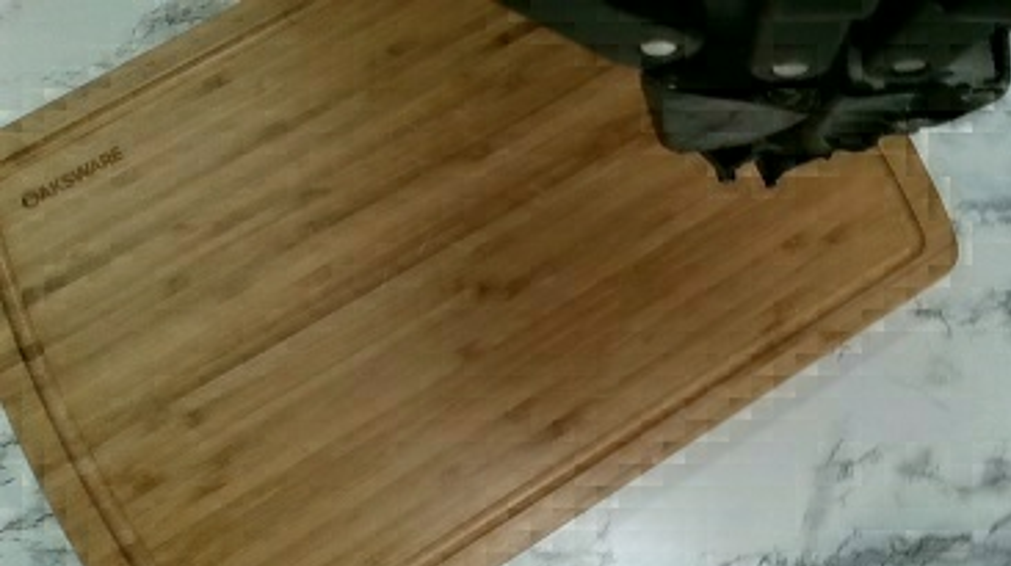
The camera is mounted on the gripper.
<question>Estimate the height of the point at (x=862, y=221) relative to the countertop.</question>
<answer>Approx. 1.8 centimetres.</answer>
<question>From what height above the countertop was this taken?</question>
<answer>Approx. 40.1 centimetres.</answer>
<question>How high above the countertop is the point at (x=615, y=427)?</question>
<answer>Approx. 1.7 centimetres.</answer>
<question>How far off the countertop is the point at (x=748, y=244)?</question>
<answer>Approx. 1.7 centimetres.</answer>
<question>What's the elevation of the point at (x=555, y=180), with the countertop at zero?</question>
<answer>Approx. 1.6 centimetres.</answer>
